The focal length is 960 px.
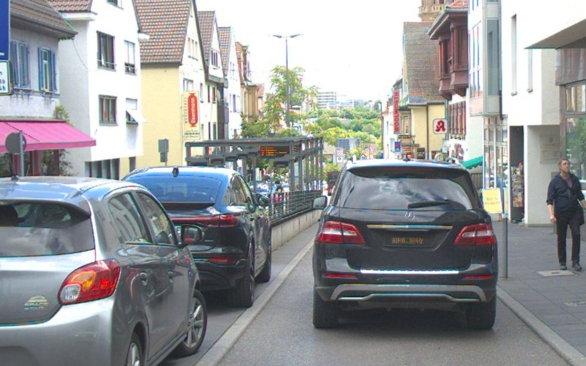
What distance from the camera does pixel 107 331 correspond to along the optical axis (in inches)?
220

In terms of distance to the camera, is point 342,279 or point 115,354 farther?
point 342,279

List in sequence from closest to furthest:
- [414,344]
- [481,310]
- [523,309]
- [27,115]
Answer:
[414,344] → [481,310] → [523,309] → [27,115]

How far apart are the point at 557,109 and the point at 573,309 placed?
15.9 m

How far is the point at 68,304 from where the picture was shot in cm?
566

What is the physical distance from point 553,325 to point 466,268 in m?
1.43

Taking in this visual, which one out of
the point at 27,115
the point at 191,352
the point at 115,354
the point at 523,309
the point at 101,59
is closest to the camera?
the point at 115,354

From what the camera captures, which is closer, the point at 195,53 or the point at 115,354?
the point at 115,354

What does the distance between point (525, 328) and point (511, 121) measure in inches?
868

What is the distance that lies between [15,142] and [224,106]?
50.8m

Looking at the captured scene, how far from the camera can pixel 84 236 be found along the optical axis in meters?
5.78

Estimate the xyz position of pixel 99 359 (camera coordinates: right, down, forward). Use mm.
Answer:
(-1094, 952, 5608)

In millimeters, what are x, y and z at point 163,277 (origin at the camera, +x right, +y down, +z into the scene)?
(-905, 635, 6896)

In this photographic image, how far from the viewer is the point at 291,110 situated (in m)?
46.4

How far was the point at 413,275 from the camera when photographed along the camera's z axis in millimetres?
9102

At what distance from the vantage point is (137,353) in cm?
610

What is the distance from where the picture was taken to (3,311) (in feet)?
18.3

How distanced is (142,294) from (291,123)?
4317 centimetres

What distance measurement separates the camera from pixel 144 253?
20.3 ft

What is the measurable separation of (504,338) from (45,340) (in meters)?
5.16

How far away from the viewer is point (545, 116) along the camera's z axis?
25.9 metres

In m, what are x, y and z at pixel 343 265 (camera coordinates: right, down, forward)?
(0.48, 0.76, 9.22)

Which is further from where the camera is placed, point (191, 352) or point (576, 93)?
point (576, 93)
